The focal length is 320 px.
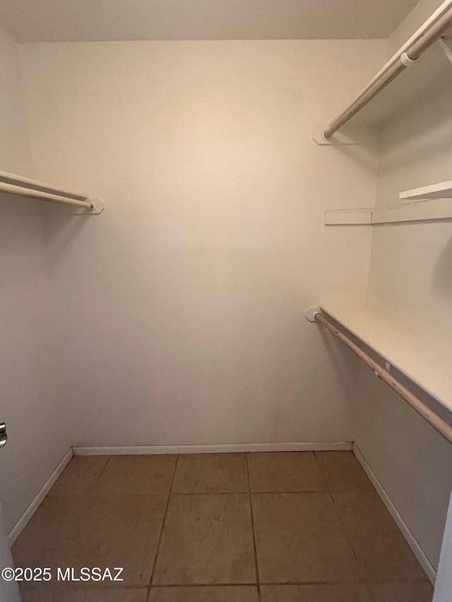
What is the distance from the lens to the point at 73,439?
6.35 ft

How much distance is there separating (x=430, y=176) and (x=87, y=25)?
5.12 ft

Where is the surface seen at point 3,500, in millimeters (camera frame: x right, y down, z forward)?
(-956, 857, 1386)

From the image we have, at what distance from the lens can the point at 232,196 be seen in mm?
1645

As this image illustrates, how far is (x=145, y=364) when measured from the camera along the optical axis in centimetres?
184

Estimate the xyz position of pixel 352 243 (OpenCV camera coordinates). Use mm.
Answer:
(660, -300, 1692)

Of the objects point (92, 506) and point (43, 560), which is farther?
point (92, 506)

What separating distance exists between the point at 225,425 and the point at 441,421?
1303 mm

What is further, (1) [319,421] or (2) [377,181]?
(1) [319,421]

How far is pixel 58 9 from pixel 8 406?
166 cm

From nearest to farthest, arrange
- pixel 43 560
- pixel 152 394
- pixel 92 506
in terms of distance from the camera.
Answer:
pixel 43 560 → pixel 92 506 → pixel 152 394

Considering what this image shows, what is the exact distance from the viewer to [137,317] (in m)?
1.78

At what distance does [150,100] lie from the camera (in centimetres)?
156

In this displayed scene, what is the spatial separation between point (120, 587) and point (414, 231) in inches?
71.5

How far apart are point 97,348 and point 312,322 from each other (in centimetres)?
121

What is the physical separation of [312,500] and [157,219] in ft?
5.30

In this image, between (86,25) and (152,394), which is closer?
(86,25)

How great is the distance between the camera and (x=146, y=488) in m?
1.69

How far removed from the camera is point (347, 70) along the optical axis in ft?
5.03

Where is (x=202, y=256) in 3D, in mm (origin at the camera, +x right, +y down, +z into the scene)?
(-125, -235, 1708)

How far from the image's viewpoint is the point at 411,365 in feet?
3.16

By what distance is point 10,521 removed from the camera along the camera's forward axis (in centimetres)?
142

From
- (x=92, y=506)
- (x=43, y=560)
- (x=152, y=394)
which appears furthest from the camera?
(x=152, y=394)
